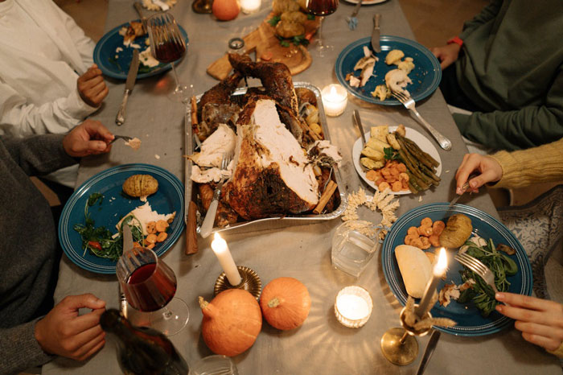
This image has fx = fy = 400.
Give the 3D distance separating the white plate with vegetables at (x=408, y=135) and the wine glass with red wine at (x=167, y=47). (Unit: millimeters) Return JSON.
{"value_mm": 619}
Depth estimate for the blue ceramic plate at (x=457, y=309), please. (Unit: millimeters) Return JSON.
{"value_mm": 713}
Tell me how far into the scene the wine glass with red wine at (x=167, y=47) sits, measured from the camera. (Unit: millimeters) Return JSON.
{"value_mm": 969}
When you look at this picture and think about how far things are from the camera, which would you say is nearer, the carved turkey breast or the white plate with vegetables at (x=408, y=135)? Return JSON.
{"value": "carved turkey breast"}
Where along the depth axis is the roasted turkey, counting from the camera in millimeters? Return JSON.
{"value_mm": 800}
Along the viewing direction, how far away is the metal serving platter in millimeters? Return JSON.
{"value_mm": 794}
